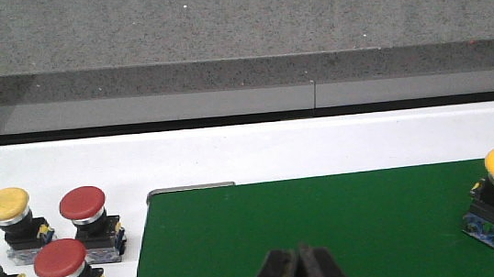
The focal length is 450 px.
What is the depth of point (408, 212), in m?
0.378
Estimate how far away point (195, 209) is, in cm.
38.9
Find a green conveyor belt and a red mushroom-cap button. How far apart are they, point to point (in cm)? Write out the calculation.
Green conveyor belt: pixel (388, 223), depth ≈ 37.0 cm
Red mushroom-cap button: pixel (83, 202), depth ≈ 39.2 cm
Gap across the image ≈ 26.1 cm
Depth gap = 39.2 - 37.0 = 2.2 cm
Distance = √(gap across the image² + depth gap²) = √(26.1² + 2.2²) = 26.2 cm
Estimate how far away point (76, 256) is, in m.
0.350
